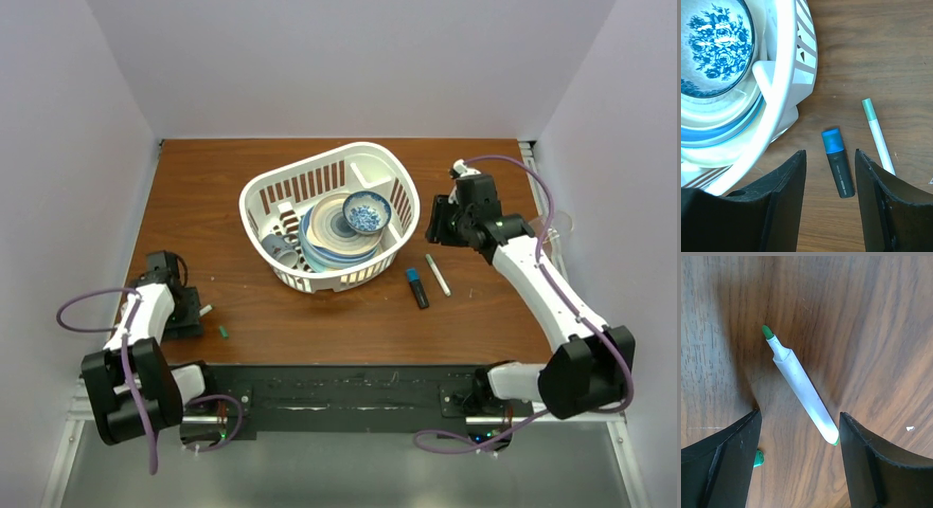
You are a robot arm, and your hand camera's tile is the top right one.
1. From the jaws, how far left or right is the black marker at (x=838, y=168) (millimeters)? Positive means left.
-11
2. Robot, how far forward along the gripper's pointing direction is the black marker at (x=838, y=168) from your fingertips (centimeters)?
6.7
